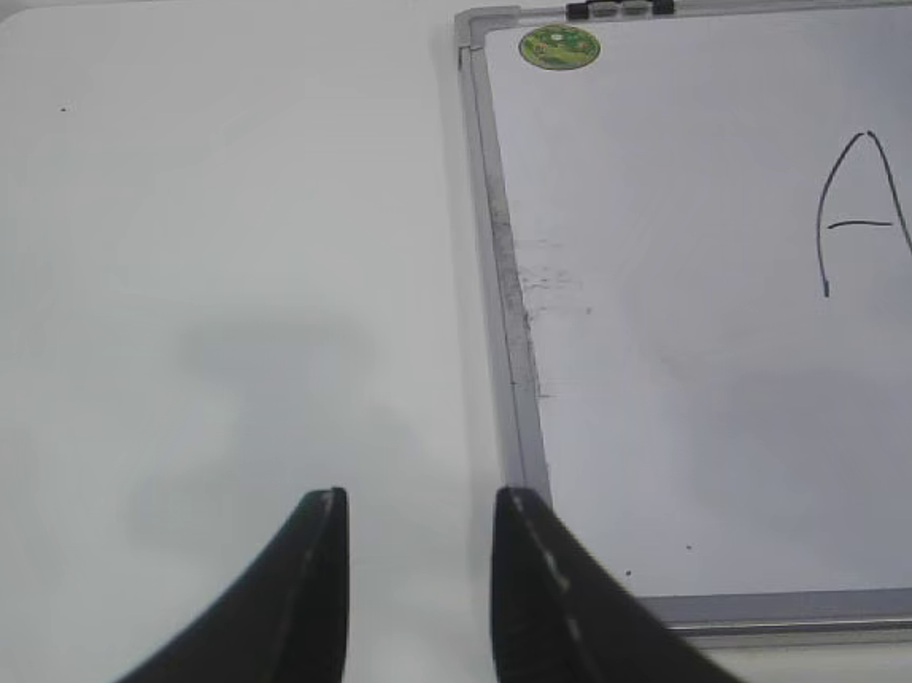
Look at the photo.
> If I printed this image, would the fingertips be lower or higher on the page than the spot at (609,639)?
higher
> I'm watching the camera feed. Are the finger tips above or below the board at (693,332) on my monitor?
below
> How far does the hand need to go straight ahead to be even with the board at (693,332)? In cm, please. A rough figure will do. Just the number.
26
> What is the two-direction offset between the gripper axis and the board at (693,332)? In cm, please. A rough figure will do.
14 right / 6 down
